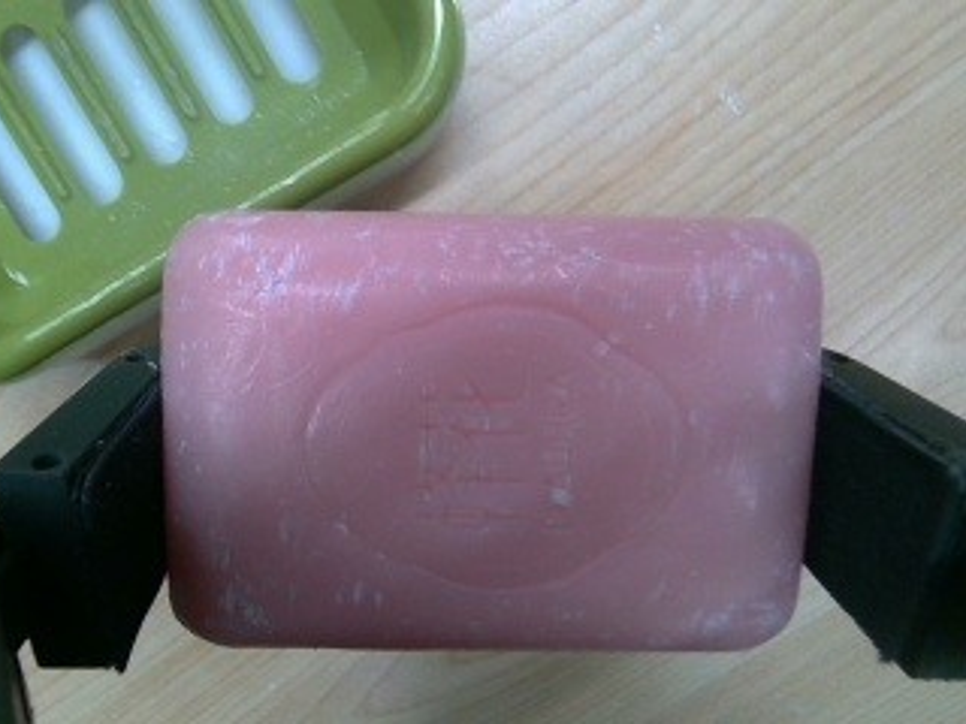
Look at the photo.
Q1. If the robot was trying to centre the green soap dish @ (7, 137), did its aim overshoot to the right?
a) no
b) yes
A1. b) yes

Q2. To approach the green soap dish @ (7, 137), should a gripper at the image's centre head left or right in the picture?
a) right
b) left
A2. b) left

